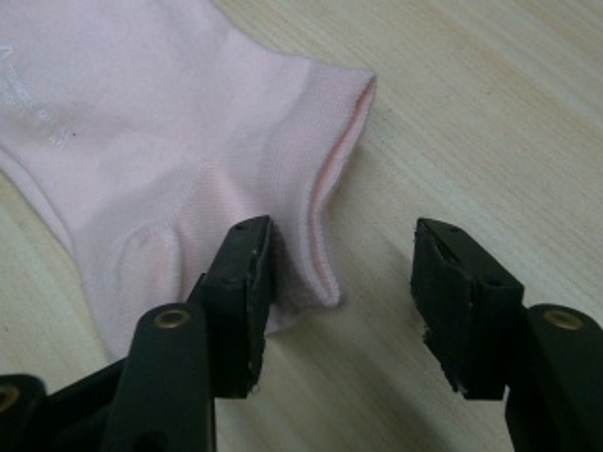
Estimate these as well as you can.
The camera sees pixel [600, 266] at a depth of 11.4 cm.
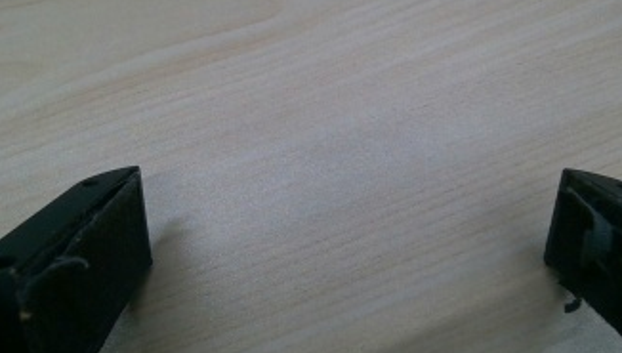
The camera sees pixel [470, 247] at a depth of 10.2 cm.
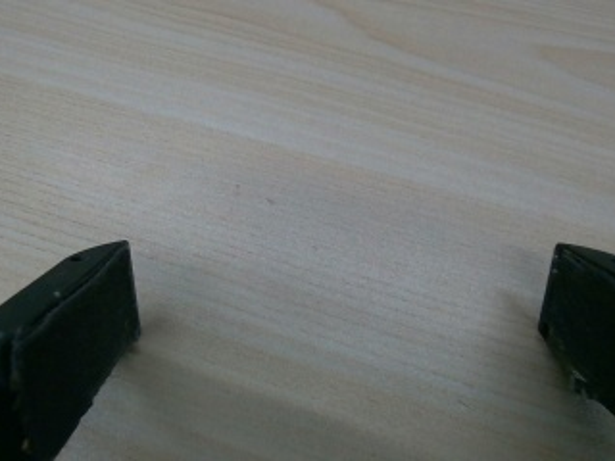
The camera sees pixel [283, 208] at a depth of 11.5 cm.
